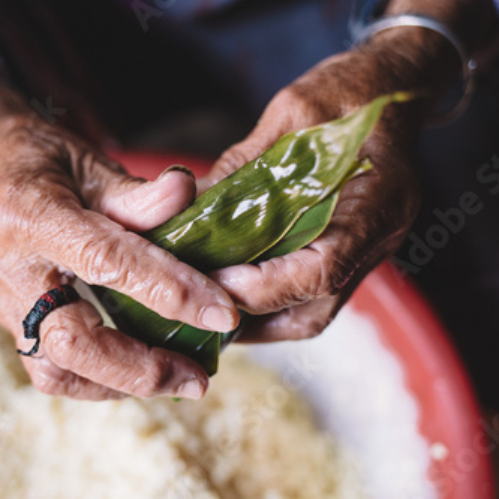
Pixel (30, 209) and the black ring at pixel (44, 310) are 42 millimetres apart.
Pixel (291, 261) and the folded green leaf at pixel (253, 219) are 24 millimetres apart.
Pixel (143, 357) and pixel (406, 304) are 176 millimetres apart.
